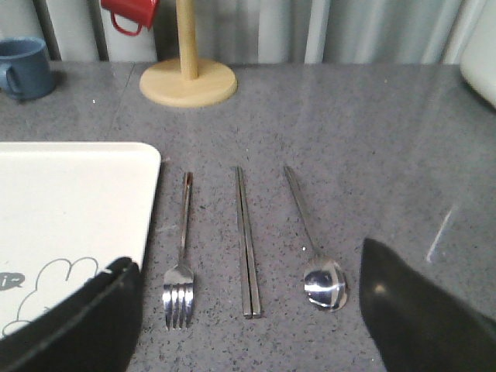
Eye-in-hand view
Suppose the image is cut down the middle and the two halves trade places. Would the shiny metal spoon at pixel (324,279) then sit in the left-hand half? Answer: Yes
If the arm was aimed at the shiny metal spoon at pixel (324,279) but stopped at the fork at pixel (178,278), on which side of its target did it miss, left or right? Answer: Left
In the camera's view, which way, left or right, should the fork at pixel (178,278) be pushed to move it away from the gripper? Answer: Left
